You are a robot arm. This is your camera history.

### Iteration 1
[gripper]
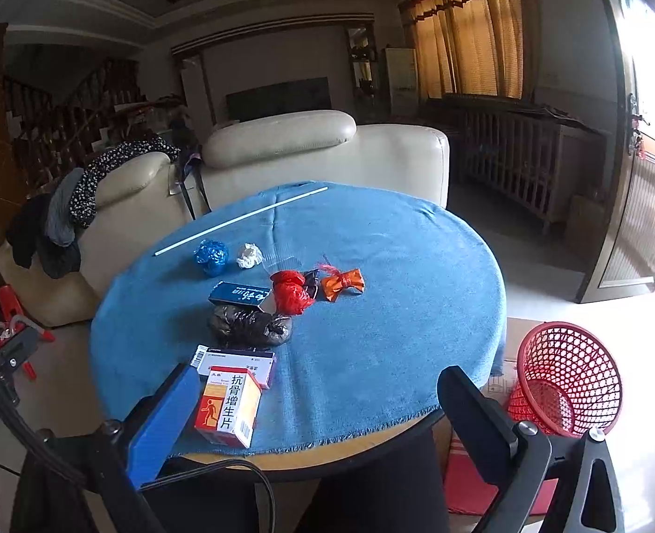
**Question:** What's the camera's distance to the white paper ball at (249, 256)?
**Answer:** 54.7 cm

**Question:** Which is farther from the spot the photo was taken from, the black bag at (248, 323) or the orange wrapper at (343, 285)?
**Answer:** The orange wrapper


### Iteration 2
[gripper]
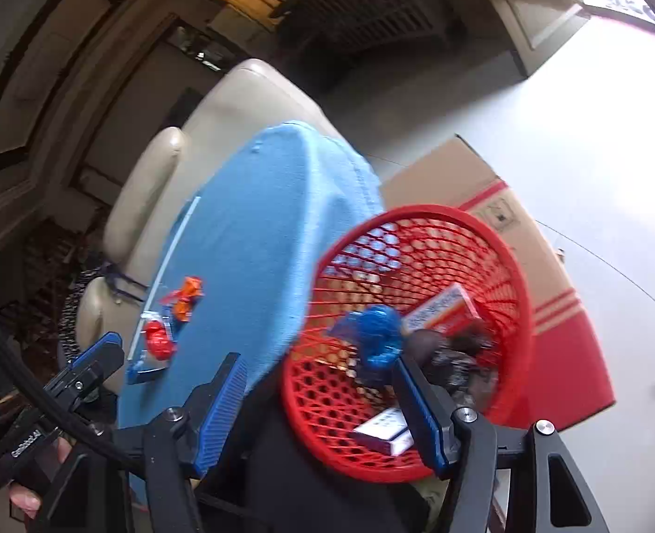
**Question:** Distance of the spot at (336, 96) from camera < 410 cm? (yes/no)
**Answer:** Yes

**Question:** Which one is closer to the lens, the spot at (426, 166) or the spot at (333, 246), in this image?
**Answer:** The spot at (333, 246)

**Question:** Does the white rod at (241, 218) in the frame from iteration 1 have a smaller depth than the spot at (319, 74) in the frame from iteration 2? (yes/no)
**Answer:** Yes


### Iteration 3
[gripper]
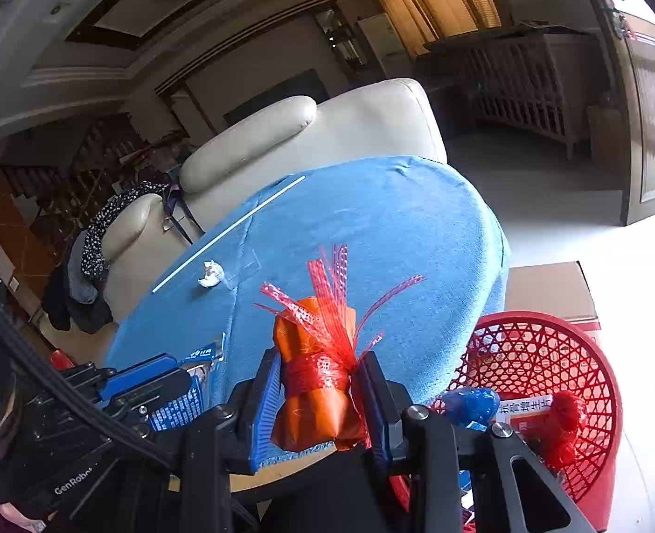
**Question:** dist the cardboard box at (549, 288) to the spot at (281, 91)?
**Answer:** 479.7 cm

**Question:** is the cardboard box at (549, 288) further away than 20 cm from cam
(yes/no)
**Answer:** Yes

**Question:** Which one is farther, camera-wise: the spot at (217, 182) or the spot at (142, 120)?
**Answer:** The spot at (142, 120)

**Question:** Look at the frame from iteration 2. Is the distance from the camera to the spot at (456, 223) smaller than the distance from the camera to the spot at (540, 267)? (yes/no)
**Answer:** Yes

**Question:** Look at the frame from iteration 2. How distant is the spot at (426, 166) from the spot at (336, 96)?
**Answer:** 213.2 cm

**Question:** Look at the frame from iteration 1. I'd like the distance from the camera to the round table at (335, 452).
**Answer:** 25.2 cm

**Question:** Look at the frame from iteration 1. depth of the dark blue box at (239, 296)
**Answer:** 40.2 cm

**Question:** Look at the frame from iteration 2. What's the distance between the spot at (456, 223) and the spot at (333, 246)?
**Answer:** 13.6 cm

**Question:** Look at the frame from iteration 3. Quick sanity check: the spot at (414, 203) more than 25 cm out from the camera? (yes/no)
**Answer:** Yes

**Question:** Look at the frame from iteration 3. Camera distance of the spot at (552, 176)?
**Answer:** 127.0 cm

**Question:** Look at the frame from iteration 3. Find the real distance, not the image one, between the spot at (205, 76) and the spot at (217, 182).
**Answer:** 440.2 cm

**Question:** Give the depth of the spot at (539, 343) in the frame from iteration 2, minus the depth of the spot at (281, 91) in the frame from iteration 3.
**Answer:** -380.3 cm

